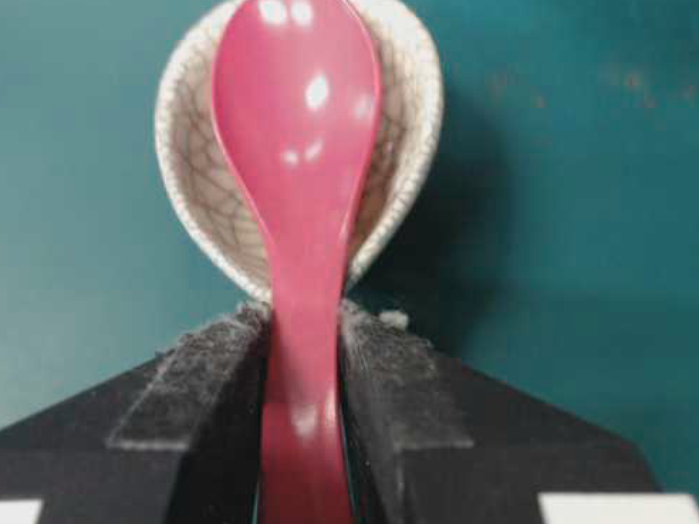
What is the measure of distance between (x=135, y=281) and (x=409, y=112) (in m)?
0.077

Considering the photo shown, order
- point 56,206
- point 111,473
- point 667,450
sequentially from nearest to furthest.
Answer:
point 111,473, point 667,450, point 56,206

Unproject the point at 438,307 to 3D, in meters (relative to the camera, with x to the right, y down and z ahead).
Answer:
(0.020, 0.010, 0.212)

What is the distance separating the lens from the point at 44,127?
0.249 meters

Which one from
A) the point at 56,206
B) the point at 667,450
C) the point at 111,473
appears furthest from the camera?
the point at 56,206

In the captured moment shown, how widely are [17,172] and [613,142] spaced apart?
15.3 cm

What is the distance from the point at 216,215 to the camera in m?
0.206

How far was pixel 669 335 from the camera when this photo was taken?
0.667 feet

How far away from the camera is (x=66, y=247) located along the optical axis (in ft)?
0.752

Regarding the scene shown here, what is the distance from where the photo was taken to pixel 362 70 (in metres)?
0.200

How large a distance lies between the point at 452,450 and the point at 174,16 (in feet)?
0.674

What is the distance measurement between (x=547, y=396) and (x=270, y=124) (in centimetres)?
8.4

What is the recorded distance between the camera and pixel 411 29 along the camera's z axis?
211mm

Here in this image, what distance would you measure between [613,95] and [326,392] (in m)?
0.122

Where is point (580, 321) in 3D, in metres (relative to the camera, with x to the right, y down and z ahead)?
(0.051, 0.013, 0.206)

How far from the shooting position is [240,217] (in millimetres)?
208

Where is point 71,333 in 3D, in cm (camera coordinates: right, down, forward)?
(-6.6, 1.7, 21.7)

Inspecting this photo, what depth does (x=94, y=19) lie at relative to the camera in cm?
26.8

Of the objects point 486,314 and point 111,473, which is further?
point 486,314

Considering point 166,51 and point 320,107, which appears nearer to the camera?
point 320,107

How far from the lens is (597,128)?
231mm

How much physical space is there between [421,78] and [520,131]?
39 millimetres
